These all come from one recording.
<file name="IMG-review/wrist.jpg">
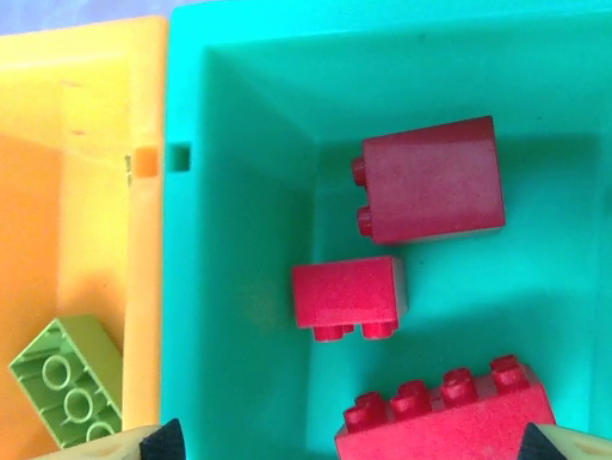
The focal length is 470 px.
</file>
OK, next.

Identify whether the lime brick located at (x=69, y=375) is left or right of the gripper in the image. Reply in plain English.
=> Left, I think.
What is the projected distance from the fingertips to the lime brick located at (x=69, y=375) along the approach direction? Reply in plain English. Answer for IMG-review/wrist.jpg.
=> Estimated 0.077 metres.
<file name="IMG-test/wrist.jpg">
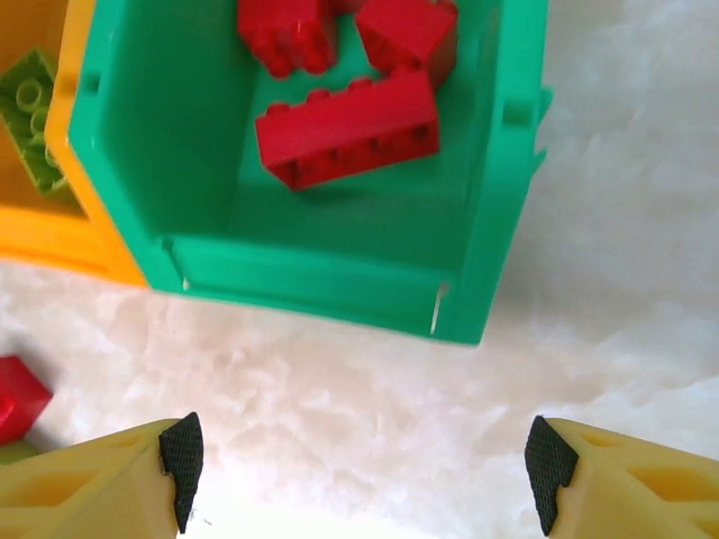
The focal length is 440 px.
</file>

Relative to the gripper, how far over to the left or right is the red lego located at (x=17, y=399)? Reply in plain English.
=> That's 0.153 metres left.
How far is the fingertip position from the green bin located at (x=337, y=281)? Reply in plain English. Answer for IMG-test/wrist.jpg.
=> 0.058 metres away.
